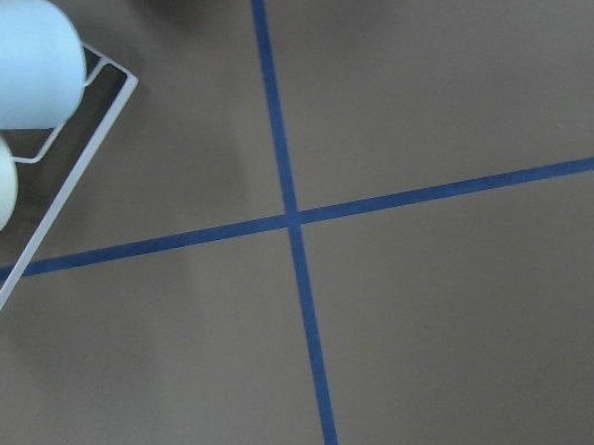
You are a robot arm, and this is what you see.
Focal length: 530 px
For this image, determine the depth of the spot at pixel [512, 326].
~38.4 centimeters
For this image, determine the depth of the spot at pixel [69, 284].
~40.3 centimeters
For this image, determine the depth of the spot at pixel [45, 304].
~40.4 centimeters
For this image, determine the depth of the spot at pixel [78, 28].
~40.0 centimeters
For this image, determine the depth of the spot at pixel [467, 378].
~38.7 centimeters
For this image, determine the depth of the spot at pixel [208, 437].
~39.9 centimeters
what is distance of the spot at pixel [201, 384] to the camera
~39.9 centimeters
